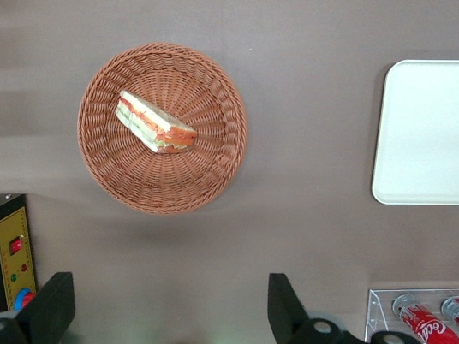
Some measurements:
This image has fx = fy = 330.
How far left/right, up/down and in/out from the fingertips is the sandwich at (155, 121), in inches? left by 2.0, up by 2.8, forward by 14.3
